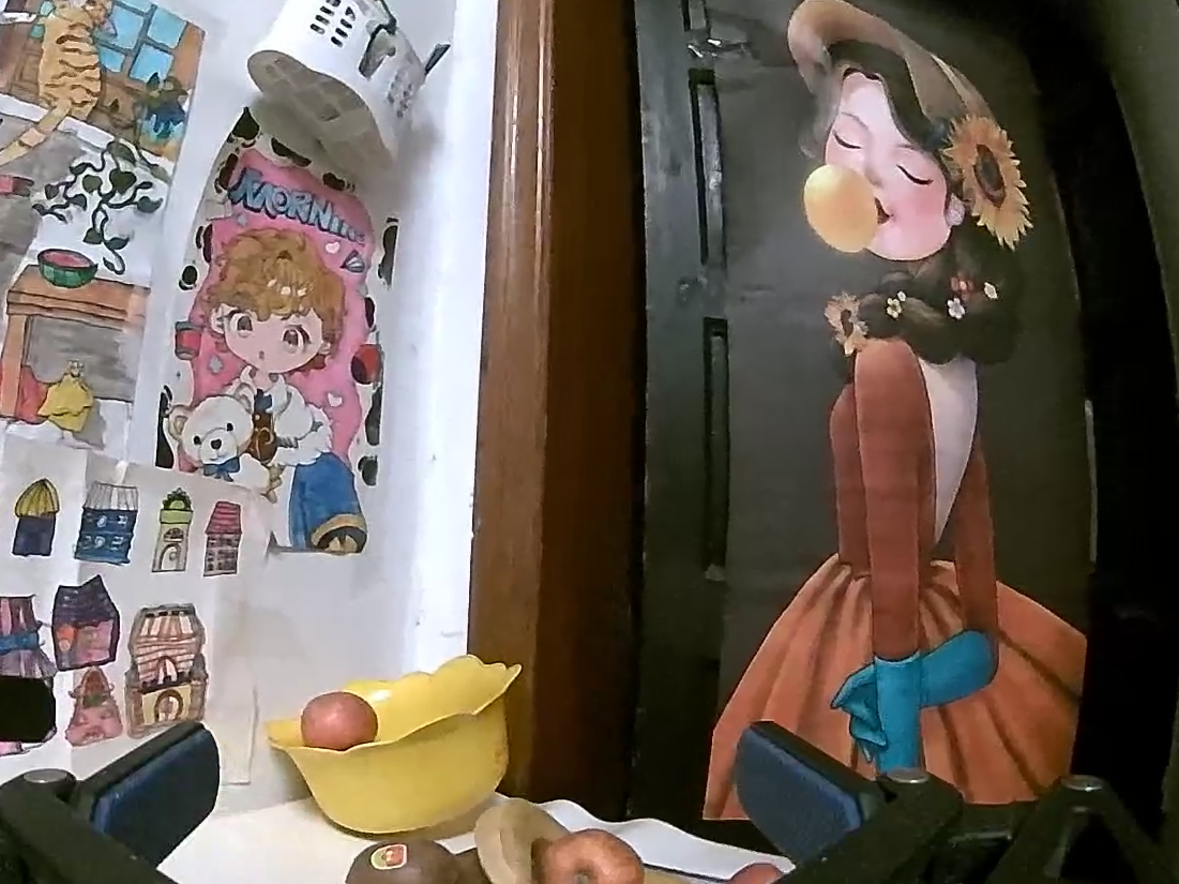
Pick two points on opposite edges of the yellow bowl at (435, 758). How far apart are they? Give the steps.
True span ≈ 16.5 cm
Edge pixels: (302, 775), (504, 728)
Span in pixels = √((504 - 302)² + (775 - 728)²) = 207 px
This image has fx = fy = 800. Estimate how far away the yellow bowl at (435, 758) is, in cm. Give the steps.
Depth = focal length · true span / span in pixels = 800 · 16.5 / 207 = 63.8 cm
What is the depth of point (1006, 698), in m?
0.922
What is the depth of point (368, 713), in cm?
68.6
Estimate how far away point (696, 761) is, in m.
0.947
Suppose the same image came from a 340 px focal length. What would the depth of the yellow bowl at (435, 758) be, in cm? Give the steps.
Depth = focal length · true span / span in pixels = 340 · 16.5 / 207 = 27.1 cm
